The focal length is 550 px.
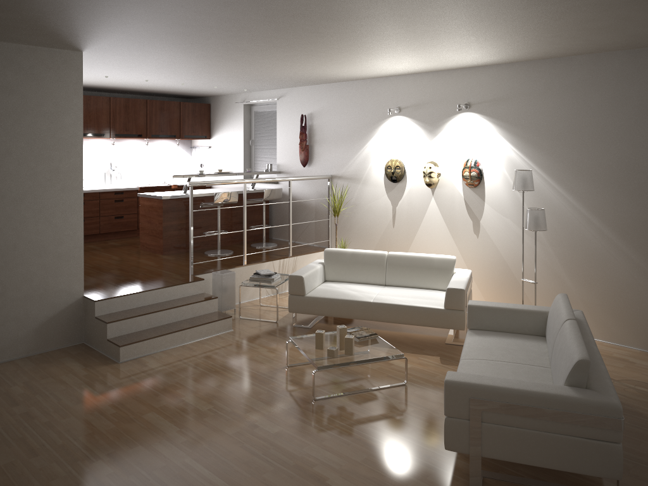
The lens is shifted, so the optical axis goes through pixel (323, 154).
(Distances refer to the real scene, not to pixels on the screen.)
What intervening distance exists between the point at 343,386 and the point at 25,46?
4.02 metres

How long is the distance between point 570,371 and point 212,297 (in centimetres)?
379

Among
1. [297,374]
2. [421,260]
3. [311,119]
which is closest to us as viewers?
[297,374]

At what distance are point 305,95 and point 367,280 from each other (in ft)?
10.6

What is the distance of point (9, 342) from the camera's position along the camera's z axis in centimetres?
489

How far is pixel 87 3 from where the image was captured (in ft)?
11.6

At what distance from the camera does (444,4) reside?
3.56m

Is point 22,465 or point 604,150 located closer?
point 22,465

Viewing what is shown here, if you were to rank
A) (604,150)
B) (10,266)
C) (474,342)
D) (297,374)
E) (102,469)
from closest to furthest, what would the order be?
(102,469)
(474,342)
(297,374)
(10,266)
(604,150)

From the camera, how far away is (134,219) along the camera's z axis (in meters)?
8.88

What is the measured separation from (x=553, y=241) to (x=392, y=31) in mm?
2920

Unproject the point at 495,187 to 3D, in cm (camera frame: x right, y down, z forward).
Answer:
(190, 37, 614)

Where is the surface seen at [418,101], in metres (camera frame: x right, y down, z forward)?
(1.17, -0.65, 6.83)

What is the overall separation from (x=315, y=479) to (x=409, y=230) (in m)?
4.07

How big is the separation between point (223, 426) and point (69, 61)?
356cm

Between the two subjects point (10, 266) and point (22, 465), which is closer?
point (22, 465)

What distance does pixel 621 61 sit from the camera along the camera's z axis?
5.24 metres

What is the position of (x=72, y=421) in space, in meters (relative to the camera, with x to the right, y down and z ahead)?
(-1.73, 1.83, 3.80)

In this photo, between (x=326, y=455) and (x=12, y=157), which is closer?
(x=326, y=455)

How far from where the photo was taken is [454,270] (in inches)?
229

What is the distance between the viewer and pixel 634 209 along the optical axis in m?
5.17

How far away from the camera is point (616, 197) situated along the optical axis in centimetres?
528

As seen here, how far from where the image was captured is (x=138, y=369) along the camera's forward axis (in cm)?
470
